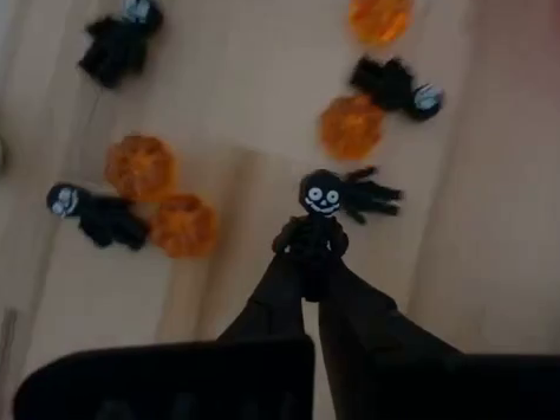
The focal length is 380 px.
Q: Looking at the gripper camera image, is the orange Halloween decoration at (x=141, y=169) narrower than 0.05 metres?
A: Yes
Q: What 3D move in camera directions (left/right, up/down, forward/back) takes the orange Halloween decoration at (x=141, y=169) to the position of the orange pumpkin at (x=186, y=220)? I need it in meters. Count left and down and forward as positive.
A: -0.016, 0.018, 0.001
